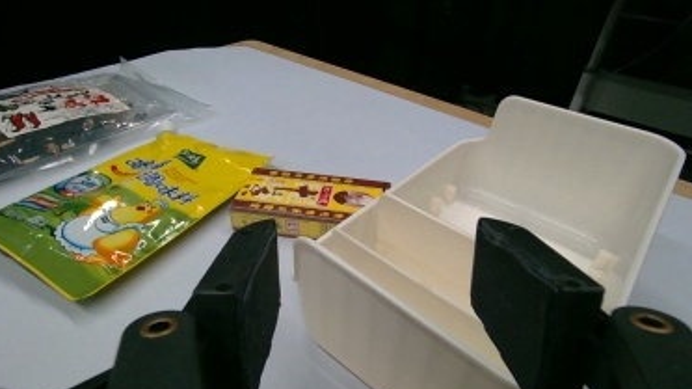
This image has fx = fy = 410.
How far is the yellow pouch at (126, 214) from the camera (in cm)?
32.1
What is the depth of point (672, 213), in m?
0.359
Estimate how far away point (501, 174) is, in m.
0.343
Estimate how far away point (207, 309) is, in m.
0.069
